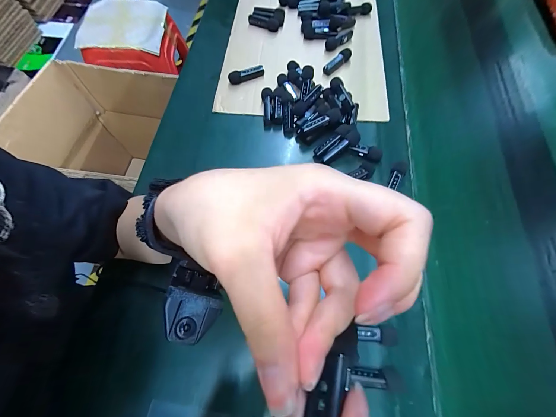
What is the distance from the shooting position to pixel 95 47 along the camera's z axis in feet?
2.801

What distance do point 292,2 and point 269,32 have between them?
8.9cm

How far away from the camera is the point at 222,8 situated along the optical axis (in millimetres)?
556

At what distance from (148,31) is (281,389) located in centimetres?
121.7

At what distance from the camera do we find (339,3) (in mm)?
479

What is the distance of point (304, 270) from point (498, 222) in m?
0.385

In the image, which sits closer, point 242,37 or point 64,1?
point 242,37

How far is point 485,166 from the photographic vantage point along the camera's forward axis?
502 millimetres

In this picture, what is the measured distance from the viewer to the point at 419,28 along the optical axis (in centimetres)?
86.1

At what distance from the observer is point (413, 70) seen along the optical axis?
928 millimetres

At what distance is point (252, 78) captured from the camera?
438 mm

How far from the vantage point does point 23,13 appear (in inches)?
61.02

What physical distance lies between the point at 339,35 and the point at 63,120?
31.51 inches

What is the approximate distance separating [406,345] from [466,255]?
0.180m

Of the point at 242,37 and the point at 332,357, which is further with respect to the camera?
the point at 242,37

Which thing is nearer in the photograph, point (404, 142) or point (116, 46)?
point (404, 142)

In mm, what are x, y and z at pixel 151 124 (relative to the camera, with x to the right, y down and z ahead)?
(-384, -256, 735)

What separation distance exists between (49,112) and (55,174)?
704mm

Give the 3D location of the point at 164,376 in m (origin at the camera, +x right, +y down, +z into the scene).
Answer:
(-0.133, 0.196, 0.284)

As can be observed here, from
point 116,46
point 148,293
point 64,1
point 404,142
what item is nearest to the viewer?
point 148,293

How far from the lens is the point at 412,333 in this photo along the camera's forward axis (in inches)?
11.20

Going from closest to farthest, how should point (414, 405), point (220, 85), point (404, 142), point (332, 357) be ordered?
point (332, 357), point (414, 405), point (404, 142), point (220, 85)

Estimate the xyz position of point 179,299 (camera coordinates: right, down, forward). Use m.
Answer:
(-0.053, 0.049, 0.131)
